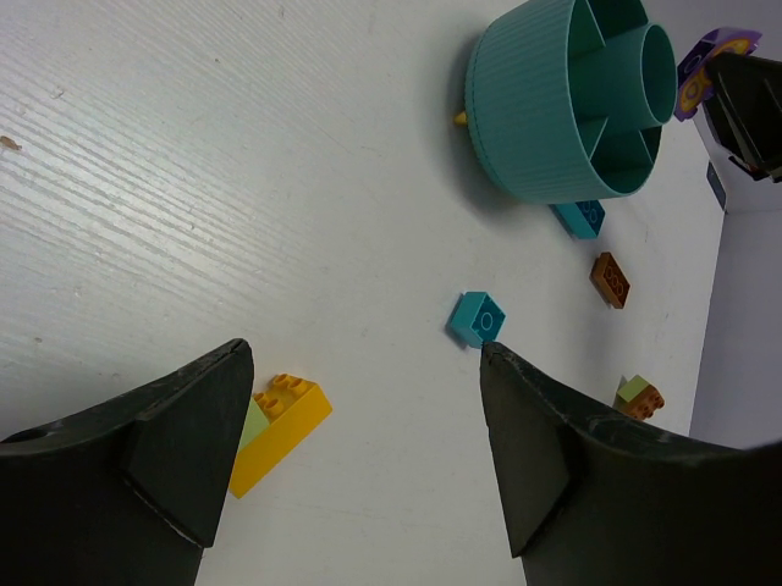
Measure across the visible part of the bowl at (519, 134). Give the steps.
Actual size ≈ 14.5 cm
Edges: (464, 102), (676, 102)
Size in the image = 676 − 464 = 212 px
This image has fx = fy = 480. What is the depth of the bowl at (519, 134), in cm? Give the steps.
Depth = focal length × actual size ÷ size in the image = 480 × 14.5 ÷ 212 = 32.8 cm
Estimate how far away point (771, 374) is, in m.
0.720
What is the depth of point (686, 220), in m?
0.680
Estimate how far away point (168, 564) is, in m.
0.094
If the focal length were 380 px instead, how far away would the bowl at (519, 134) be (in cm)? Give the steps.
Depth = focal length × actual size ÷ size in the image = 380 × 14.5 ÷ 212 = 26.0 cm
